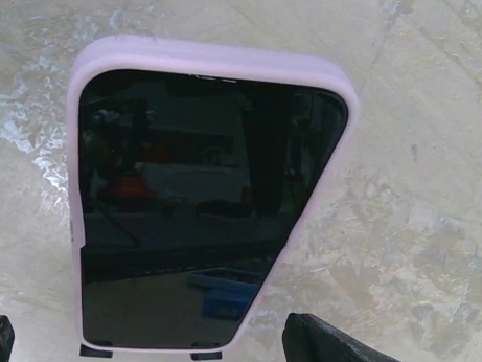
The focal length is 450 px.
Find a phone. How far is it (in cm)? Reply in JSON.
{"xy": [208, 125], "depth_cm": 11.3}
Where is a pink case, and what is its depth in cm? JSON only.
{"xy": [119, 51], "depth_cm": 9.9}
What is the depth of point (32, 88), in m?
0.266
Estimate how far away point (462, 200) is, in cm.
30.4
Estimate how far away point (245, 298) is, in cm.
18.1
